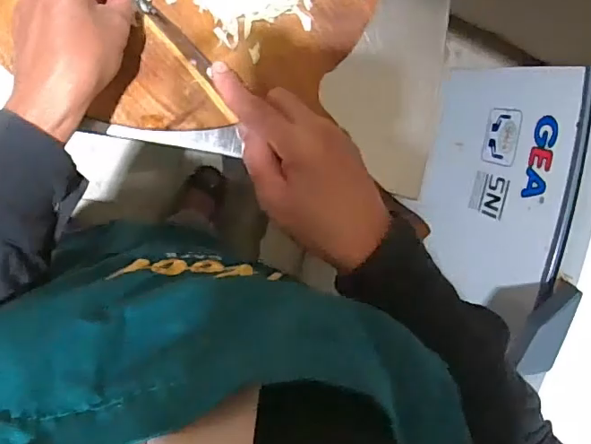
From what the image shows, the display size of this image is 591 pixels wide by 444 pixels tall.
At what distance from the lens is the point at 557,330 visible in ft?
1.655

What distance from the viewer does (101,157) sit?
1.177 m

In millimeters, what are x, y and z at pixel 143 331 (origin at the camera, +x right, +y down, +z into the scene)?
(-62, 45, 218)

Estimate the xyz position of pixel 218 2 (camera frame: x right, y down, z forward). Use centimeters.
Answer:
(-4.3, -14.6, 34.8)

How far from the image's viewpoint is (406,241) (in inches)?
12.99

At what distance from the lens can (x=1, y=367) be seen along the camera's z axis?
0.610 ft

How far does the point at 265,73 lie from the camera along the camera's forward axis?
1.228ft

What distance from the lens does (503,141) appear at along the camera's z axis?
670 millimetres

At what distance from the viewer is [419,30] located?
0.419 metres

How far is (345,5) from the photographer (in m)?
0.379

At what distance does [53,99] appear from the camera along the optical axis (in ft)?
0.855
